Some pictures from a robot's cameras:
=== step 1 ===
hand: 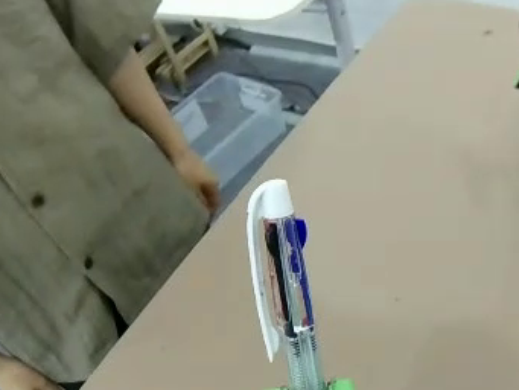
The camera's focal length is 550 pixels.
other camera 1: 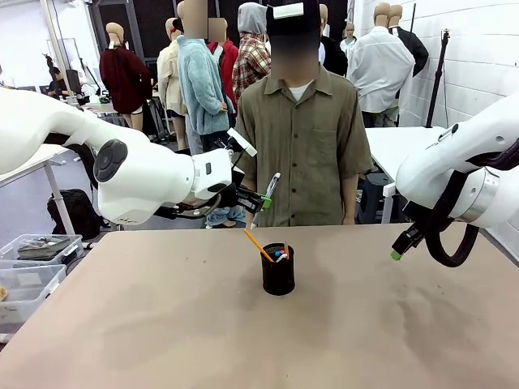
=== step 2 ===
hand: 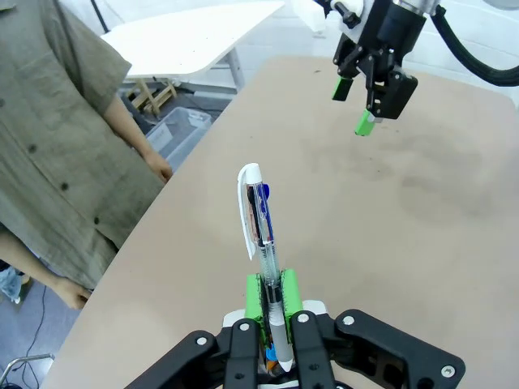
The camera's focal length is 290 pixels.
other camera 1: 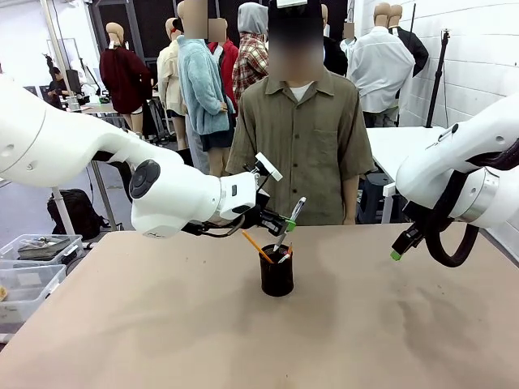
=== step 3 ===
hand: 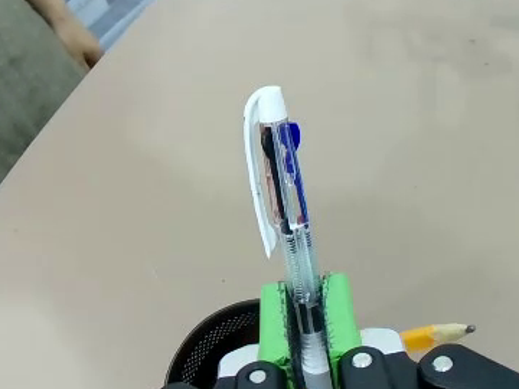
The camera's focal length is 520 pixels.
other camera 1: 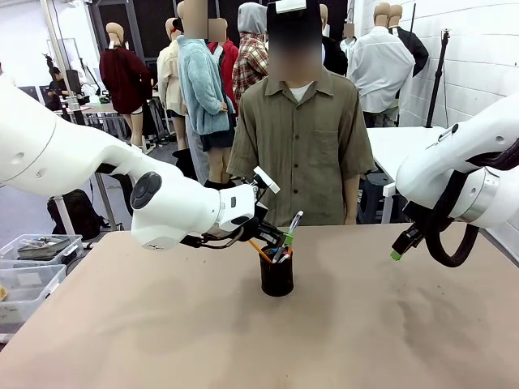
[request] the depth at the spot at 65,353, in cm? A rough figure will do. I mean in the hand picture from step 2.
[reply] approx. 30 cm
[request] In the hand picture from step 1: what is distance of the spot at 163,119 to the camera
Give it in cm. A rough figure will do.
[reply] approx. 68 cm
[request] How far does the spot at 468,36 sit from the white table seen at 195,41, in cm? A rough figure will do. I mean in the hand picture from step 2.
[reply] approx. 114 cm
